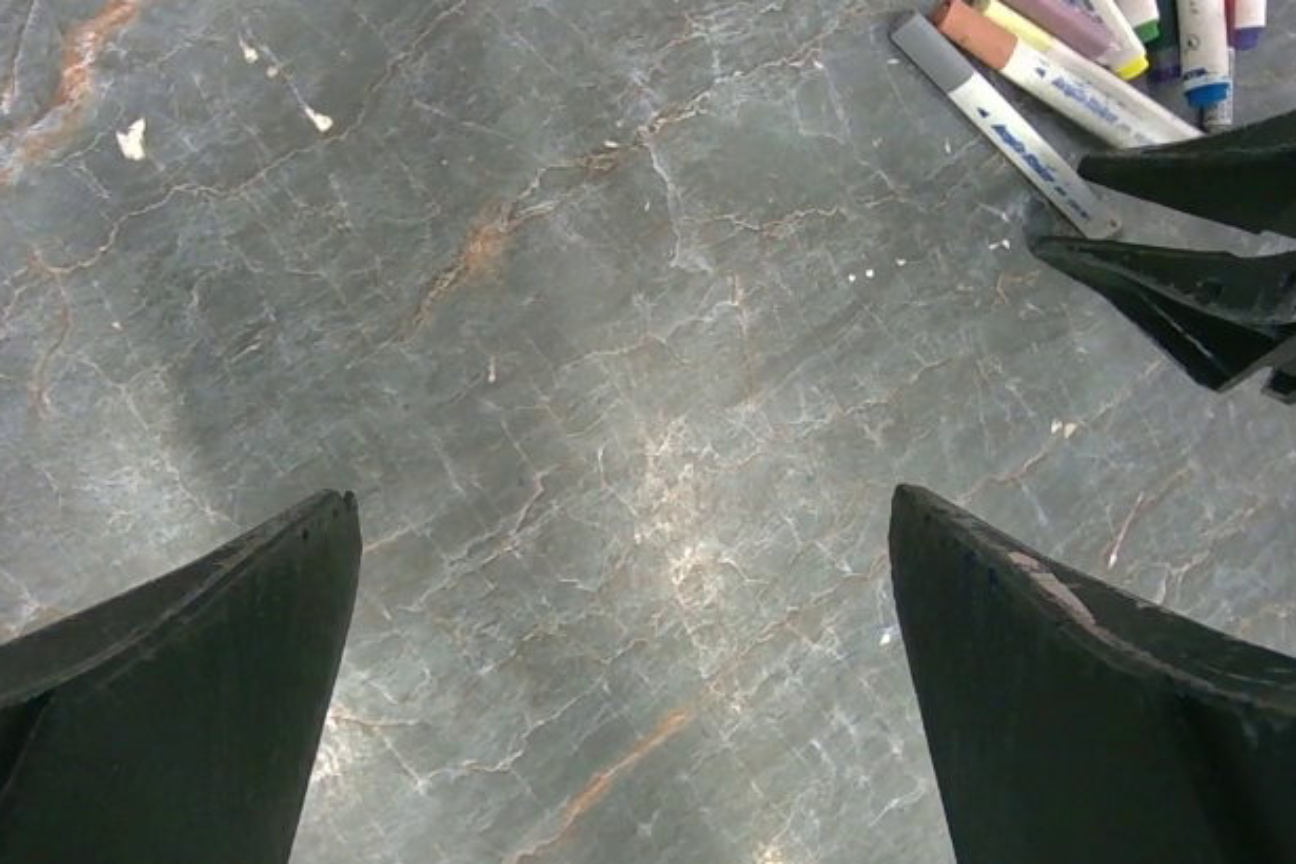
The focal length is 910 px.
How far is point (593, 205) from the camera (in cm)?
28.1
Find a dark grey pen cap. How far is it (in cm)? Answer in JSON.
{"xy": [917, 38], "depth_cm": 31.2}
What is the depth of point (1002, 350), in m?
0.340
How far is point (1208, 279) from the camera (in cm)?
27.0
